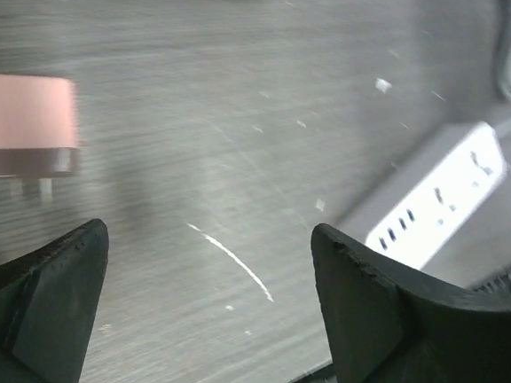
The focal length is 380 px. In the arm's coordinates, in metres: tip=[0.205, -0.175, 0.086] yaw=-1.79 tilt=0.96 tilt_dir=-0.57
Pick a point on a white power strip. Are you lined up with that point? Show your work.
White power strip: pixel (417, 209)
Going straight down, the gripper lands at: (151, 214)
Gap right in the picture ≈ 0.180 m
Gap up in the picture ≈ -0.001 m
Picture right, in the arm's axes = (cos(yaw), sin(yaw)) = (cos(-1.79), sin(-1.79)) = (-0.217, -0.976)
Picture up, in the arm's axes = (-sin(yaw), cos(yaw)) = (0.976, -0.217)
Move = gap right * picture right + gap up * picture up = 0.180 * (-0.217, -0.976) + (-0.001) * (0.976, -0.217) = (-0.040, -0.175) m
Goal = tip + move = (0.205, -0.175) + (-0.040, -0.175) = (0.165, -0.350) m
Length of the move = sqrt((-0.040)^2 + (-0.175)^2) = 0.180 m
Lined up (within 0.02 m)? 0.180 >= 0.02, so no
